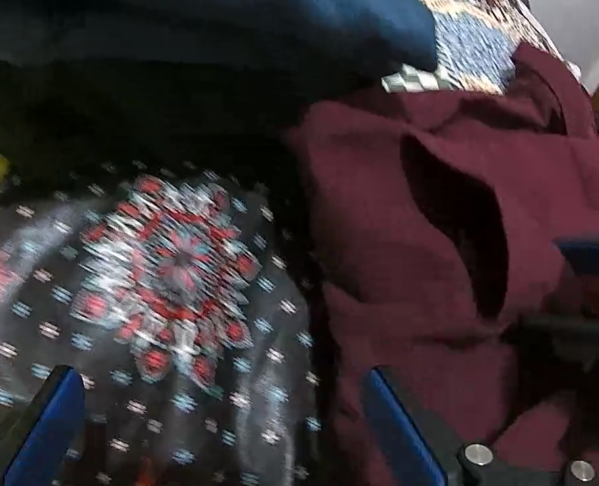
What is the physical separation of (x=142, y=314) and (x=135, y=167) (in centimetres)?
8.1

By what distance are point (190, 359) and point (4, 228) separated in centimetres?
11.3

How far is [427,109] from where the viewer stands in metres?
0.227

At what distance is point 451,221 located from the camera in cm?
17.7

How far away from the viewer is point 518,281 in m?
0.147

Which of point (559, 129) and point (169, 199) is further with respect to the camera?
point (559, 129)

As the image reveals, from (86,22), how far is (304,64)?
9.4cm

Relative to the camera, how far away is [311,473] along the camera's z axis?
0.162 m

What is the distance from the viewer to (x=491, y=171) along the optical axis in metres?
0.216

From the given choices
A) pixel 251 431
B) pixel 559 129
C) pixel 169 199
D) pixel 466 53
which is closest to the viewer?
pixel 251 431

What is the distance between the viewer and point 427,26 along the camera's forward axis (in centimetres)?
17.0

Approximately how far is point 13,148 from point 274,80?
0.135 meters

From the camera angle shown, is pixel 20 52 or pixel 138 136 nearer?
pixel 20 52

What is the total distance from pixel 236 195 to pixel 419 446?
0.162 m

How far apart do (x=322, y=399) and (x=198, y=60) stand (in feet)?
0.531

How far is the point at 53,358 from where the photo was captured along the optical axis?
0.455 ft

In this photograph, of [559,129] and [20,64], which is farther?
[559,129]

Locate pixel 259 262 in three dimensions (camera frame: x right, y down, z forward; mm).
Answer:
(-21, 10, 209)

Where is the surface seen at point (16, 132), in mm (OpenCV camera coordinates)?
(-135, -57, 157)

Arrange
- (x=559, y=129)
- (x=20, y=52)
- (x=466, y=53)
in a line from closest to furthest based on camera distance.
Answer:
(x=20, y=52) < (x=559, y=129) < (x=466, y=53)

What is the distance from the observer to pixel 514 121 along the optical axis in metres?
0.261

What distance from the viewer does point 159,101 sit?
16.9 cm

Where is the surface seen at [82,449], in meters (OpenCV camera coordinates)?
(-0.088, 0.088, 0.136)
